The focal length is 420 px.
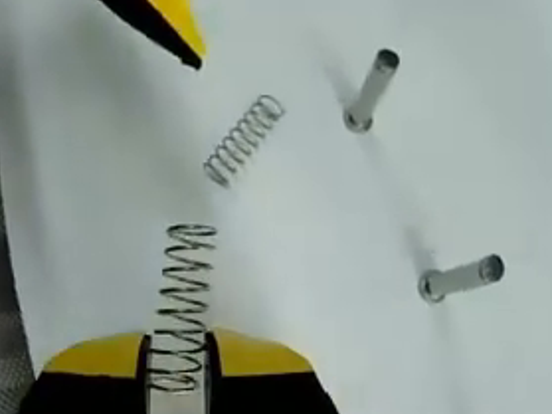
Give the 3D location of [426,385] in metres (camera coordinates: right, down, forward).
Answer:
(0.083, 0.092, 0.196)

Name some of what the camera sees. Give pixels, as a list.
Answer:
- spring [186, 276]

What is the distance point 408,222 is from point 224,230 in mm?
98

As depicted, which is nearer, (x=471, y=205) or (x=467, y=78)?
(x=471, y=205)

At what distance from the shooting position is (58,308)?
0.187 m

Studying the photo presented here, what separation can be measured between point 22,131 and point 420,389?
26.5 centimetres

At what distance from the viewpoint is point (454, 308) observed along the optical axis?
0.208 metres

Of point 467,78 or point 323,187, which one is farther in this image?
point 467,78

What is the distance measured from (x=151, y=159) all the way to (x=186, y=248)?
53 mm

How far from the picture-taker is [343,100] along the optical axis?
237 mm

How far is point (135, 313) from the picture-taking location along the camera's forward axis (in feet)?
0.628

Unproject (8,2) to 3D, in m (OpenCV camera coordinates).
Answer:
(-0.193, -0.152, 0.239)

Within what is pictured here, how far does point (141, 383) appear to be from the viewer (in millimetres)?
84

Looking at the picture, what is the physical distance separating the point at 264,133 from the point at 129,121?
2.97 inches

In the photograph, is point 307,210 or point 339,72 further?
point 339,72

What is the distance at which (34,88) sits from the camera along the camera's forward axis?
22.0 cm

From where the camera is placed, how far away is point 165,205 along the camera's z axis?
0.208 meters

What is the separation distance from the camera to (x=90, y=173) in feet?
0.686
